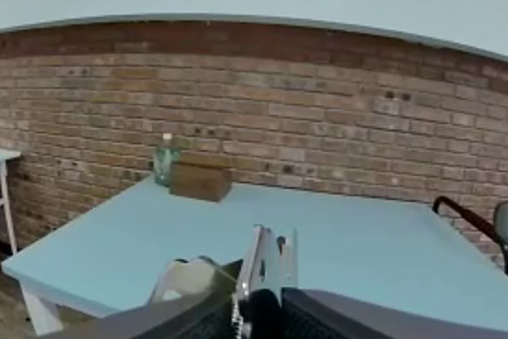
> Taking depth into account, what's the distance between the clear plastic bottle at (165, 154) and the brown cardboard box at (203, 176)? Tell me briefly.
That's roughly 7.3 inches.
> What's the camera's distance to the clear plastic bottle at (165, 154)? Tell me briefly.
It's roughly 39.6 inches from the lens.
